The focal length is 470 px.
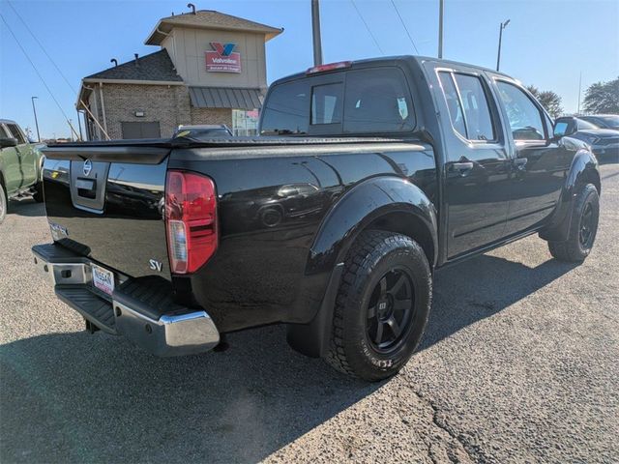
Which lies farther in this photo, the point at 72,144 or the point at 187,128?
the point at 187,128

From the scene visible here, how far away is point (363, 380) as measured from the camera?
2768 millimetres

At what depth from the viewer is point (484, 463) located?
2115 millimetres

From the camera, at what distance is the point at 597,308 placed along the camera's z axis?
153 inches

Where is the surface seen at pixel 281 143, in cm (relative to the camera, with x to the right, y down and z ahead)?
(-14, -43, 229)

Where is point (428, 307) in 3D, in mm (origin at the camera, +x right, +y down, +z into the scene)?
(764, 486, 2982)

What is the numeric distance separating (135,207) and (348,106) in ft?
6.95

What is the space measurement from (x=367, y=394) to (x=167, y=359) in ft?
4.39

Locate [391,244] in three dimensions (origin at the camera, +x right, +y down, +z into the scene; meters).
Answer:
(0.47, 0.07, 2.69)

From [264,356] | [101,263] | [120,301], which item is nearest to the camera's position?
[120,301]

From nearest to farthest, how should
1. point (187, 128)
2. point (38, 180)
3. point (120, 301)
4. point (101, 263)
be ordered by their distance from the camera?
point (120, 301), point (101, 263), point (38, 180), point (187, 128)

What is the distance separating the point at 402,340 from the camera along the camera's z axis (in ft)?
9.53

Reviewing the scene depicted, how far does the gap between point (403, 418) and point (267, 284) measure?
1034 millimetres

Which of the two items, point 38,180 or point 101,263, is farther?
point 38,180

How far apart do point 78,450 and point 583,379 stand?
281 cm

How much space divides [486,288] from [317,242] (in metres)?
2.70

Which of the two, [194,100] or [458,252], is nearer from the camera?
[458,252]

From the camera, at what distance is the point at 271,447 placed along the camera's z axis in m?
2.26

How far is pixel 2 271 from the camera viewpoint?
16.7 ft

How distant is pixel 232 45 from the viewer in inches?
881

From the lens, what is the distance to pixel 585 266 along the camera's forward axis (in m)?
5.13

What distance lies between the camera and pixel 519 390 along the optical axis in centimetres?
270

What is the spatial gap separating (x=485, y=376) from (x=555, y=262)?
3.03m
